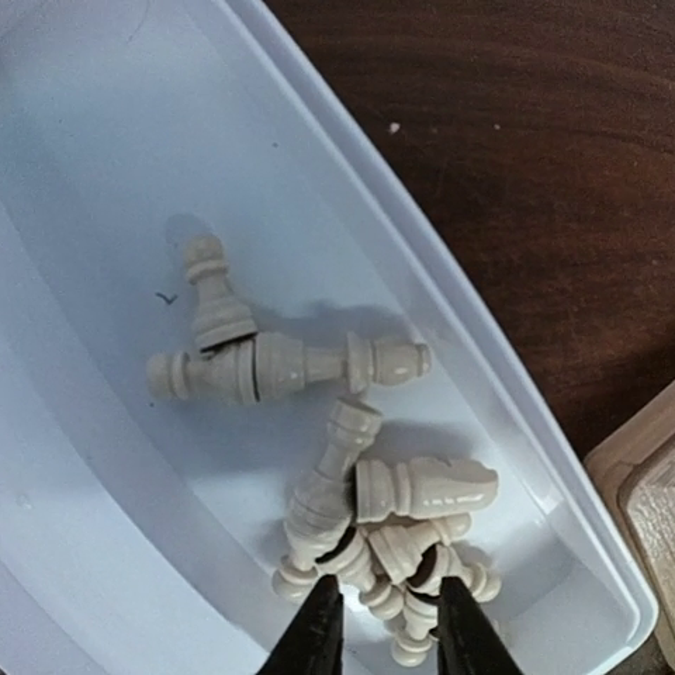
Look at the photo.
How far does the hand need to go straight ahead to be even with the white chess bishop located at (422, 488) in centimetres? Number only.
2.8
Estimate the straight-line distance from the gripper tips to the white plastic tray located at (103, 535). Measure in centimetres. Number only.
8.8
in gripper frame, up/down to the white chess bishop located at (422, 488) in centimetres? Number only. Positive means down.
-0.8
How far do I shift left or right to line up with the white chess bishop located at (422, 488) in centimetres? Number only. Count right as positive.
0.7
